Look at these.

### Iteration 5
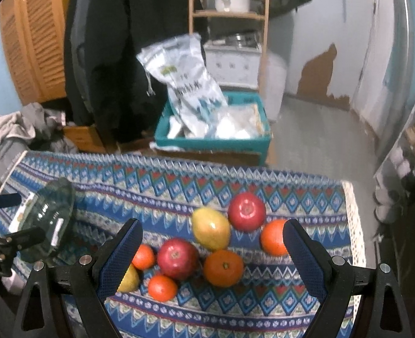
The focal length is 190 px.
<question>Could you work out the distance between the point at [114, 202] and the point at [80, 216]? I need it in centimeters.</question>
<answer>About 9.3 cm</answer>
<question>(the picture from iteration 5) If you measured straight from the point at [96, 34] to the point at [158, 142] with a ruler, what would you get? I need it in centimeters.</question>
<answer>About 44.0 cm</answer>

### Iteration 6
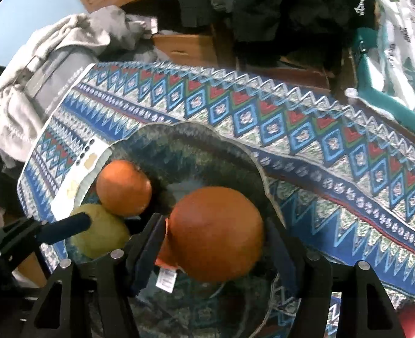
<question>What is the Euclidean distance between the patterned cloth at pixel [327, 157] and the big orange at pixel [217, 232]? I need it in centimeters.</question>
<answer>About 13.4 cm</answer>
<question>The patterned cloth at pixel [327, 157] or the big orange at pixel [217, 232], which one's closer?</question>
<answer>The big orange</answer>
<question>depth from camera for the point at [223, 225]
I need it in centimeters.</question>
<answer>About 9.7 cm</answer>

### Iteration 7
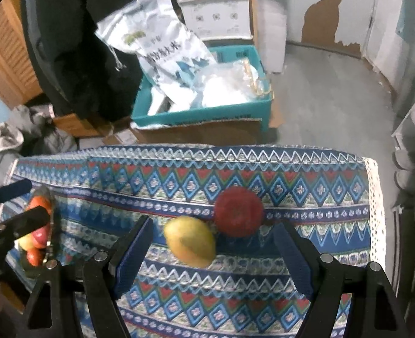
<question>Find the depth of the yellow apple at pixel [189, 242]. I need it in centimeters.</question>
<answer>About 22.1 cm</answer>
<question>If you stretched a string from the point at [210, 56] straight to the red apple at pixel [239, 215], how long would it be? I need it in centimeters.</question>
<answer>About 47.4 cm</answer>
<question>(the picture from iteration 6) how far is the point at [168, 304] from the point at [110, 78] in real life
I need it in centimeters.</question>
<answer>About 39.6 cm</answer>

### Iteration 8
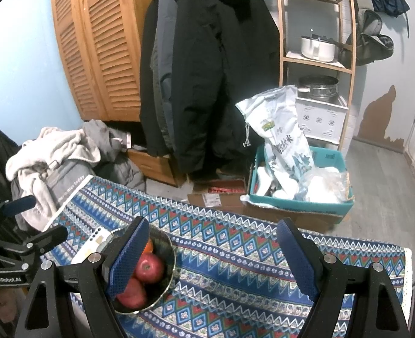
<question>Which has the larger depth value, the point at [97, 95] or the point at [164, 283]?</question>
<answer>The point at [97, 95]</answer>
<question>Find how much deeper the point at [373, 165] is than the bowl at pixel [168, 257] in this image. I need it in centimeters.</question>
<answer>About 60.0 cm</answer>
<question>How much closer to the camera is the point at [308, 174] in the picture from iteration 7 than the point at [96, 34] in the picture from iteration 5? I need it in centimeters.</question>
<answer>13.5 cm</answer>
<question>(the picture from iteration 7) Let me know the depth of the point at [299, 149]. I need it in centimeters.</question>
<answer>About 28.8 cm</answer>
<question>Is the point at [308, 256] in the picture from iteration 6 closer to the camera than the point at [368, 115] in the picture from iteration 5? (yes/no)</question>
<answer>Yes</answer>
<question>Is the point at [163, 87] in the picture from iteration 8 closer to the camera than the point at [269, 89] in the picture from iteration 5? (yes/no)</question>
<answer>Yes</answer>
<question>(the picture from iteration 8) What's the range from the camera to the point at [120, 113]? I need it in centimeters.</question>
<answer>About 87.7 cm</answer>
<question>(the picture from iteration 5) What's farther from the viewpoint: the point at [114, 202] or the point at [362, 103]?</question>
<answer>The point at [362, 103]</answer>
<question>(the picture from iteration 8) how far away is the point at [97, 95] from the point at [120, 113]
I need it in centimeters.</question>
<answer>About 20.3 cm</answer>
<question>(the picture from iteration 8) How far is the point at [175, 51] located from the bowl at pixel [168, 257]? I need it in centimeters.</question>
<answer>About 56.9 cm</answer>
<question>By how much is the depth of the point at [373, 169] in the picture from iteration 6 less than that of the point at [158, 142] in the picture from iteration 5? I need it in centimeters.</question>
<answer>40.8 cm</answer>
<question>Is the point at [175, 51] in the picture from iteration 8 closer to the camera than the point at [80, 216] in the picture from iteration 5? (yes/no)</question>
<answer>No</answer>
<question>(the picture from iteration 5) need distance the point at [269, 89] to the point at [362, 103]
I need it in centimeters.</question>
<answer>About 101.0 cm</answer>
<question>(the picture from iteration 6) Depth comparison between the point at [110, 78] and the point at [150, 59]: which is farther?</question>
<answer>The point at [150, 59]</answer>
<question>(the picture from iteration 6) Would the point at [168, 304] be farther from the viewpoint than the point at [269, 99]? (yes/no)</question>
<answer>No</answer>
